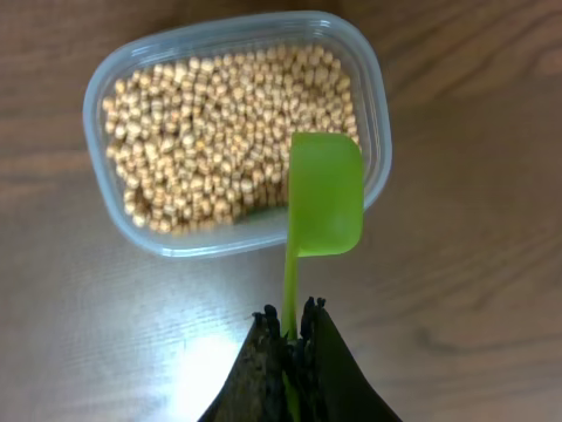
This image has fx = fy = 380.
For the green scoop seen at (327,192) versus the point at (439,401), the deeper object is the point at (439,401).
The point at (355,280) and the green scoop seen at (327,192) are 8.2 inches apart.
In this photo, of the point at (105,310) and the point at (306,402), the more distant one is the point at (105,310).
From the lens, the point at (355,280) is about 11.9 inches away.
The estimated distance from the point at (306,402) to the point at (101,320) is 10.4 inches.
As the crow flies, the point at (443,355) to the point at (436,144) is 7.1 inches.
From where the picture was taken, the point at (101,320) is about 11.2 inches away.
